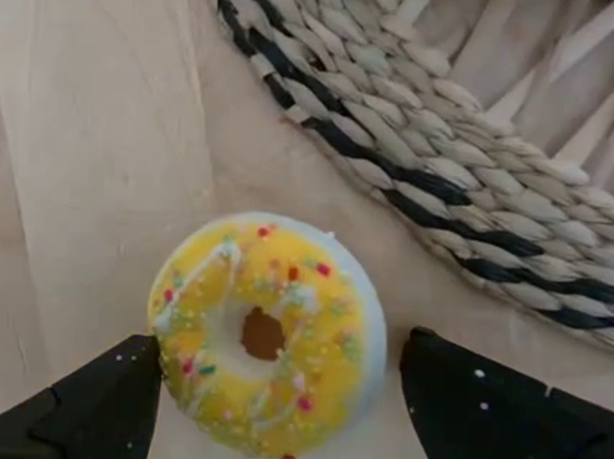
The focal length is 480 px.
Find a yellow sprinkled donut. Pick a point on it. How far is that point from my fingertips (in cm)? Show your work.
Where the fingertips would meet: at (282, 346), depth ≈ 10.9 cm
Yellow sprinkled donut: at (263, 335), depth ≈ 9.4 cm
Ahead = object depth - fingertip depth = 9.4 - 10.9 = -1.5 cm
Right of the fingertips ≈ -0.5 cm
Down from the fingertips ≈ -0.5 cm
Total distance = sqrt(ahead^2 + right^2 + down^2) = sqrt((-1.5)^2 + (-0.5)^2 + (-0.5)^2) = 1.7 cm
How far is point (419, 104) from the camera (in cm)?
9.6
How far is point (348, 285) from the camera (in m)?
0.088
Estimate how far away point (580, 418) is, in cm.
6.4
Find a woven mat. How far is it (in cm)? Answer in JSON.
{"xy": [528, 175], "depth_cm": 9.5}
